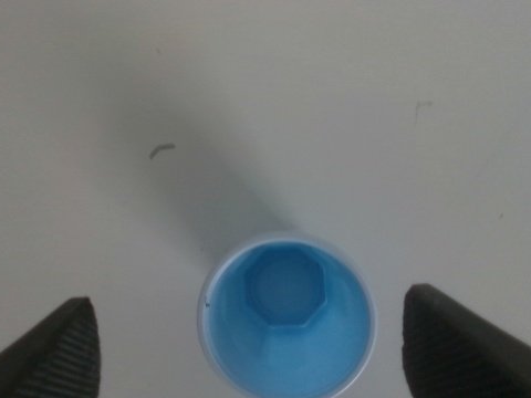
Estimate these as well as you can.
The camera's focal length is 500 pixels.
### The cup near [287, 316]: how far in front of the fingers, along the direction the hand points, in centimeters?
12.8 centimeters.

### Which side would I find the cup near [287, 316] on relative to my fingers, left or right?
Right.

